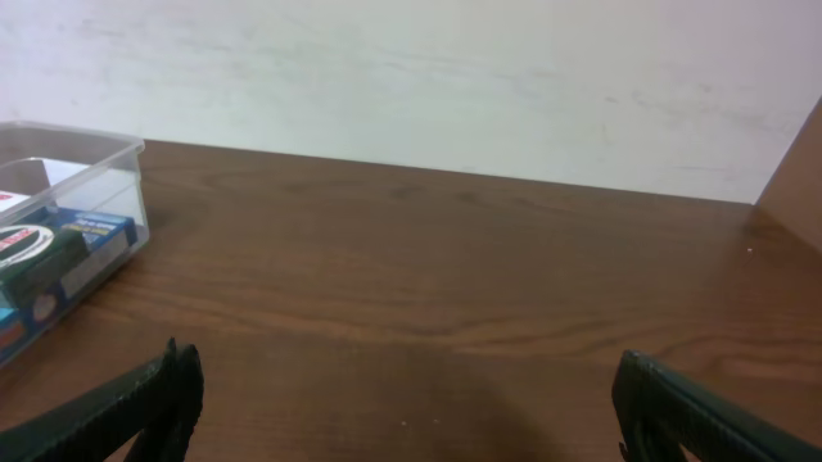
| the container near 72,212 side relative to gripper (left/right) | left |
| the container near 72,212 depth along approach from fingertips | 21.4 centimeters |
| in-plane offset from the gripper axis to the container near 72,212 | 25.3 centimeters to the left and 4.6 centimeters down |
